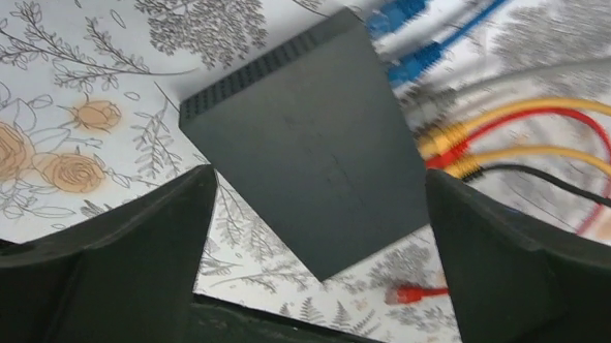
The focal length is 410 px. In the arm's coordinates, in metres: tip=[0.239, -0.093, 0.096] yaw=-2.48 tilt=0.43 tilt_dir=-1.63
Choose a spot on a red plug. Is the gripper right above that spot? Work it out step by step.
Red plug: pixel (403, 294)
Spot straight below the gripper: (284, 102)
Offset right in the image ≈ 0.097 m
Offset up in the image ≈ -0.210 m
Image right, in the arm's axes = (cos(yaw), sin(yaw)) = (cos(-2.48), sin(-2.48)) = (-0.789, -0.614)
Image up, in the arm's axes = (-sin(yaw), cos(yaw)) = (0.614, -0.789)
Move = offset right * image right + offset up * image up = 0.097 * (-0.789, -0.614) + (-0.210) * (0.614, -0.789) = (-0.205, 0.106) m
New position = tip + move = (0.239, -0.093) + (-0.205, 0.106) = (0.034, 0.013) m
Distance to move = sqrt((-0.205)^2 + 0.106^2) = 0.231 m
Lined up (within 0.02 m)? 0.231 >= 0.02, so no
